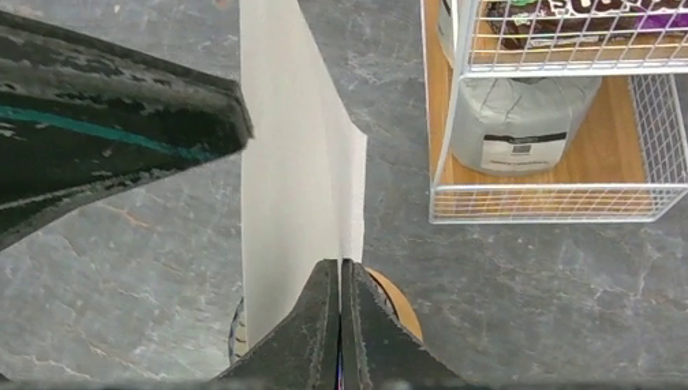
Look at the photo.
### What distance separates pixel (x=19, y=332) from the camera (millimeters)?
546 mm

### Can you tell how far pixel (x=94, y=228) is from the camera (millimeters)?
579 mm

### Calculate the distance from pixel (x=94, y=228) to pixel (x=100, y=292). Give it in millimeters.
67 mm

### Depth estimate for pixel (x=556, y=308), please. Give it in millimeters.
499 mm

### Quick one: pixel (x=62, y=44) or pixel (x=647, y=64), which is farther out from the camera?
pixel (x=647, y=64)

